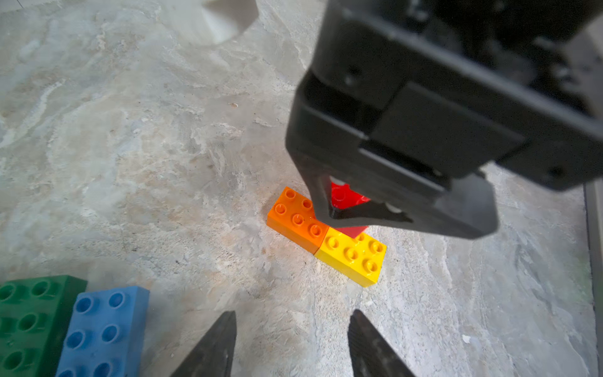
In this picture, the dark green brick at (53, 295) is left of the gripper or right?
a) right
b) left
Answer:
b
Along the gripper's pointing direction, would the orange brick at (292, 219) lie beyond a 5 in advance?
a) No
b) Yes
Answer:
a
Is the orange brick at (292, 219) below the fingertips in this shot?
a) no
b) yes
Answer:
a
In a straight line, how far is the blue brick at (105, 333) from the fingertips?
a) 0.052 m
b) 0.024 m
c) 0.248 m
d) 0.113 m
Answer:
d
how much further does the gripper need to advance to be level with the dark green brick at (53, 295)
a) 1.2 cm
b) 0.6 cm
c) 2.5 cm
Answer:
c
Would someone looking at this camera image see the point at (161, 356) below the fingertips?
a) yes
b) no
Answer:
a
